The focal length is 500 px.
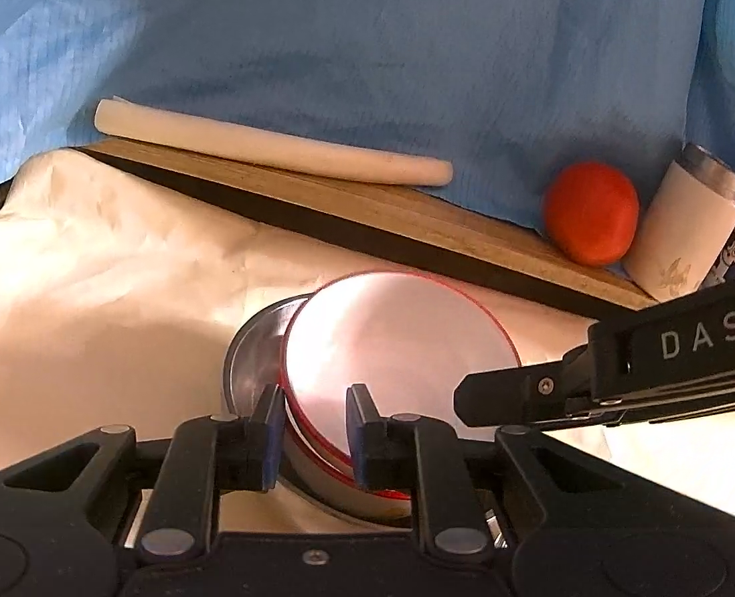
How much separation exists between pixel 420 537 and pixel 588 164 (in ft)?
1.03

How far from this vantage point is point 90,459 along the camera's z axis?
80 mm

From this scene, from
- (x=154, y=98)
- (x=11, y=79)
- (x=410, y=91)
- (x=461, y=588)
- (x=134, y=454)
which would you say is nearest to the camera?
(x=461, y=588)

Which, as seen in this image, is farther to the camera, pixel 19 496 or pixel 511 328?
pixel 511 328

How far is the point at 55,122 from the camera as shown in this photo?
0.24m

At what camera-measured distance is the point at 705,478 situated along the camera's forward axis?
0.889ft

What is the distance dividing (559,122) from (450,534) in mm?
321

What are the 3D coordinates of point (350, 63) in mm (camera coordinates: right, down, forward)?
(-9, -156, 309)

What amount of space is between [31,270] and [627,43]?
399 millimetres

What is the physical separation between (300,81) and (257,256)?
0.12 meters

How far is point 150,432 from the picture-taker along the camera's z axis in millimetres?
190

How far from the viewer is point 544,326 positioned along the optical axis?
0.35m

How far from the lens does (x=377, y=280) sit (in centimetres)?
19.4

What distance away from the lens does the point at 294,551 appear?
0.06 m

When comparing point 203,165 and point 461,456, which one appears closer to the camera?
point 461,456

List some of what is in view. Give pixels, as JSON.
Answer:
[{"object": "dark metal bowl", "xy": [254, 362]}]

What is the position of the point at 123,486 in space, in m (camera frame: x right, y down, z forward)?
(-0.043, 0.035, 0.079)

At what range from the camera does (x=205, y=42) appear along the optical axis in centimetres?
27.7
